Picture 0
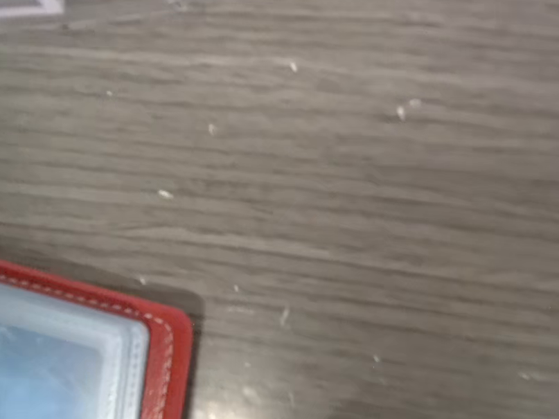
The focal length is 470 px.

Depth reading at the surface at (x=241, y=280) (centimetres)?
10.2
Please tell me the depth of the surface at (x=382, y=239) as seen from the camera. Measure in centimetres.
9.5
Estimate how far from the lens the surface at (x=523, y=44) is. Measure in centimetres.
8.8
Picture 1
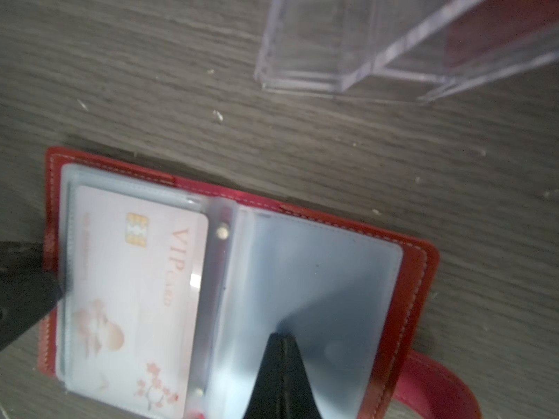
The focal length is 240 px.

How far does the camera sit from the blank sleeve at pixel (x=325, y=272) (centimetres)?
8.6
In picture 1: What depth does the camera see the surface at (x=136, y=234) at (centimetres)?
9.6
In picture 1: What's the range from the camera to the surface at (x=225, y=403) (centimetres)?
10.2
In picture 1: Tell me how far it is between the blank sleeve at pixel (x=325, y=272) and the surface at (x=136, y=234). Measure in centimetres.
7.6
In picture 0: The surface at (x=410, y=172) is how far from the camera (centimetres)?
9.3
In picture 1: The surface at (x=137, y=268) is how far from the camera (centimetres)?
9.8
